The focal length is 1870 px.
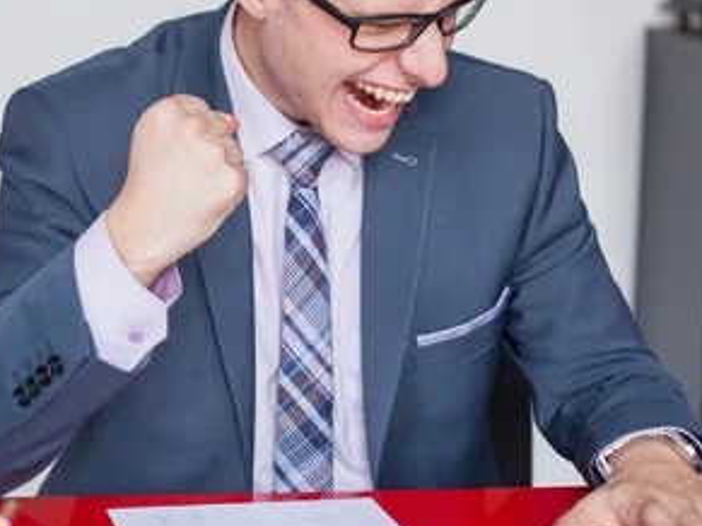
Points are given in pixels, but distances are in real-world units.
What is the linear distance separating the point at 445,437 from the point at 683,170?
5.73ft

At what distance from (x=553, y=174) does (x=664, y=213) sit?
1700mm

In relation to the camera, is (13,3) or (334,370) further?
(13,3)

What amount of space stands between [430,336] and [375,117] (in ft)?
0.81

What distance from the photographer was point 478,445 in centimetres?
204

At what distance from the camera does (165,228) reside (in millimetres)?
1663

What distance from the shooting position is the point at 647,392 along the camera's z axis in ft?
6.22

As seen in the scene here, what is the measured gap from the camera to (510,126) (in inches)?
82.7

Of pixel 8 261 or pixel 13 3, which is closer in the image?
pixel 8 261

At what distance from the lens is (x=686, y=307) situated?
12.0 ft

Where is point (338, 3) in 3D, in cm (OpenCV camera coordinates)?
(-1, -26, 186)

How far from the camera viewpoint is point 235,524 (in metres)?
1.60

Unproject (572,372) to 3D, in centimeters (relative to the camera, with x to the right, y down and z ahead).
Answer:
(23, 12, 199)

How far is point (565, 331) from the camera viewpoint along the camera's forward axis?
2.01 meters

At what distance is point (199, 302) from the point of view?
6.39ft

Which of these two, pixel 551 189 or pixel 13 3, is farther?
pixel 13 3

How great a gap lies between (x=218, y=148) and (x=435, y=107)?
1.47ft

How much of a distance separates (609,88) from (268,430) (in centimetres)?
204

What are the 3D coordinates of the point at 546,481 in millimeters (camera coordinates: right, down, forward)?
(408, 455, 3934)

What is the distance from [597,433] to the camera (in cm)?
186

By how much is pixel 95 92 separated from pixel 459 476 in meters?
0.57
